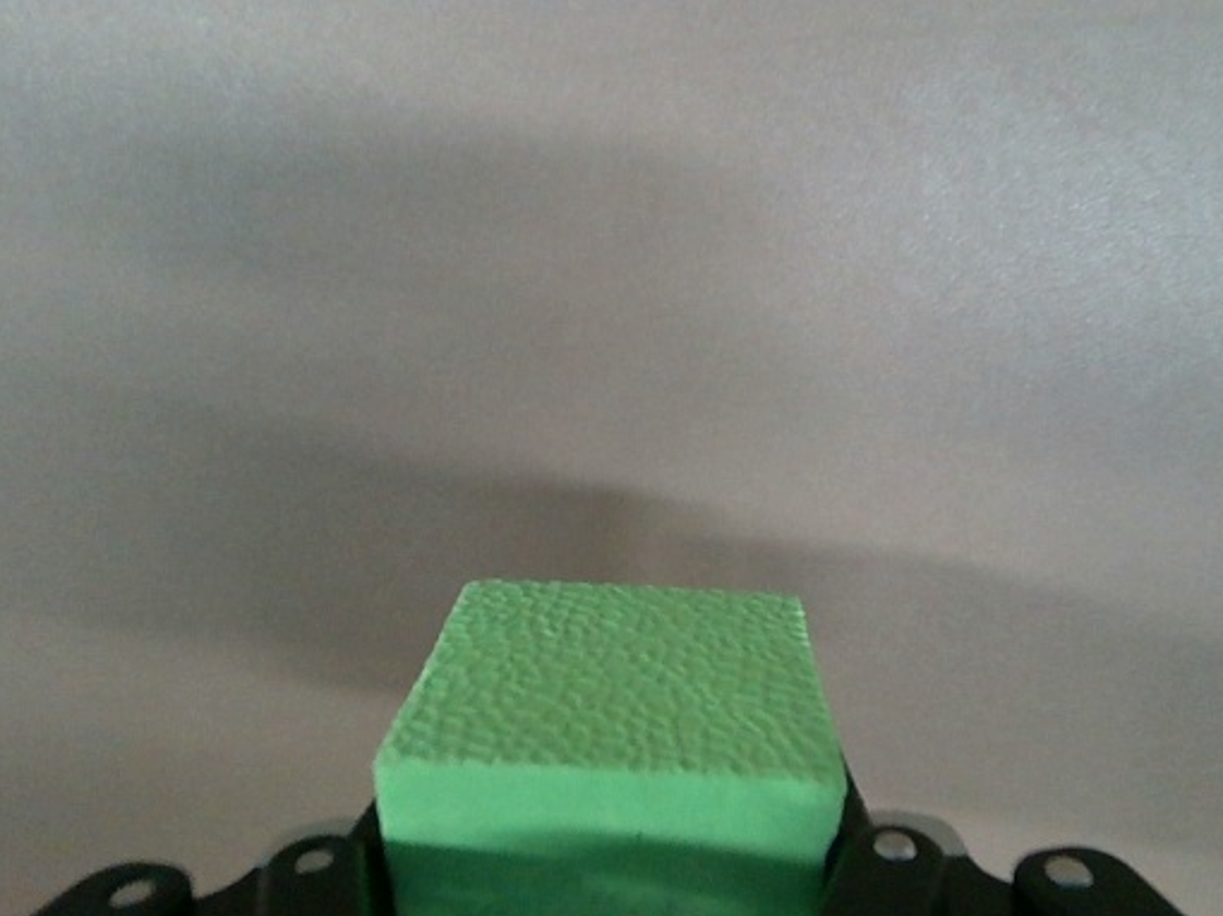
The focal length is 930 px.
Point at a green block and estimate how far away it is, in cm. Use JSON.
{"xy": [612, 782], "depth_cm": 11.2}
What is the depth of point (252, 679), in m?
0.243
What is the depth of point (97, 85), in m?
0.209
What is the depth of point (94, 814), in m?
0.252
